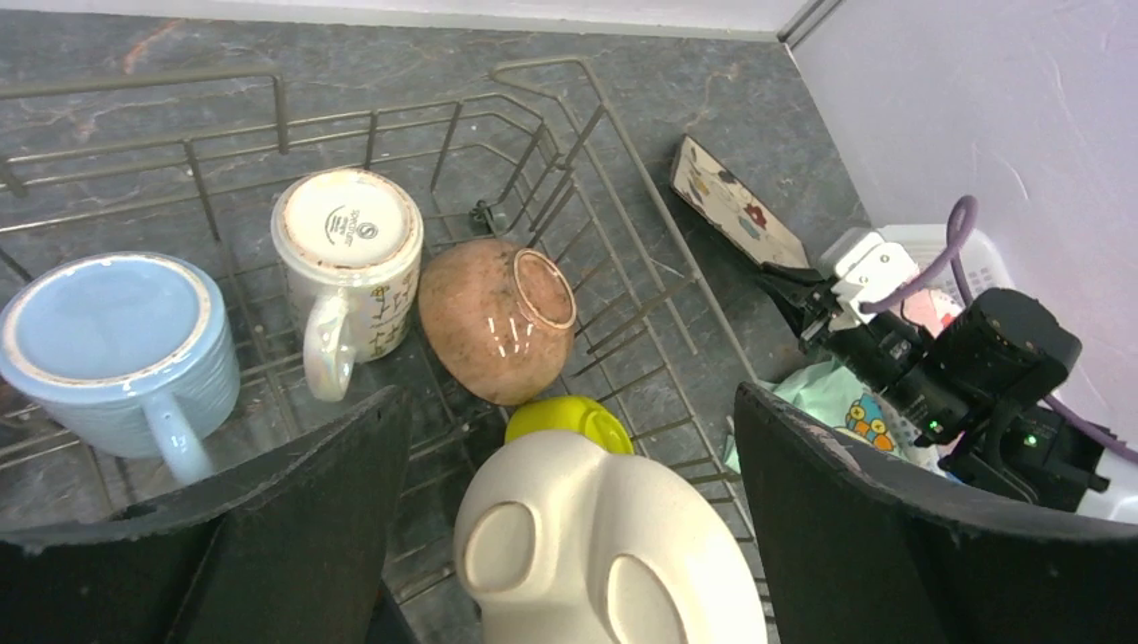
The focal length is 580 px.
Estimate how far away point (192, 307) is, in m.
0.32
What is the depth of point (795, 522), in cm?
10.7
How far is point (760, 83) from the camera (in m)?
0.81
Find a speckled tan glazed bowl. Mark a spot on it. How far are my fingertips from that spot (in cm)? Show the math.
Where the fingertips would meet: pixel (570, 396), depth ≈ 14.9 cm
Speckled tan glazed bowl: pixel (495, 294), depth ≈ 38.9 cm
Ahead = object depth - fingertip depth = 38.9 - 14.9 = 24.0 cm
Right of the fingertips ≈ -5.3 cm
Down from the fingertips ≈ -3.8 cm
Straight-line distance = √(ahead² + right² + down²) = √(24.0² + (-5.3)² + (-3.8)²) = 24.9 cm
